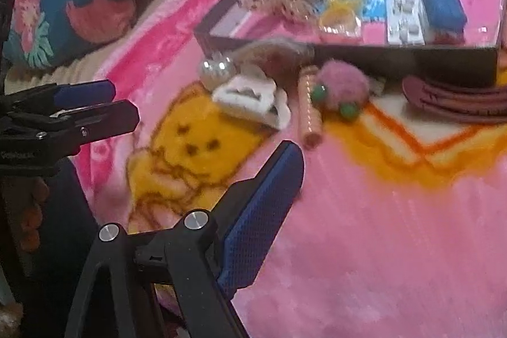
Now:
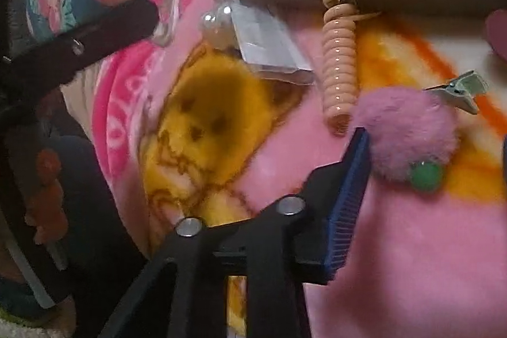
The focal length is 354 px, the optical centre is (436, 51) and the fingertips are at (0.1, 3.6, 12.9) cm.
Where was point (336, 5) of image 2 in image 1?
[306, 66]
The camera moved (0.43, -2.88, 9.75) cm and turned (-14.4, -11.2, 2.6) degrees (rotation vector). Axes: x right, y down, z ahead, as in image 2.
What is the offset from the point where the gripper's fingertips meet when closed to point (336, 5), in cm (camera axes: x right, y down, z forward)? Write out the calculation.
In image 1: (306, 66)
Lens distortion: too large to triangulate
Estimated depth ~ 18.1 cm
Right of the camera ~ -5.3 cm
Down from the camera ~ -2.4 cm
From the fingertips = (right, down, depth) - fingertips = (-5.3, -2.4, 18.1) - (0.1, 3.6, 12.9) = (-5.4, -6.0, 5.2) cm
Would closing now pinch that exact spot? no
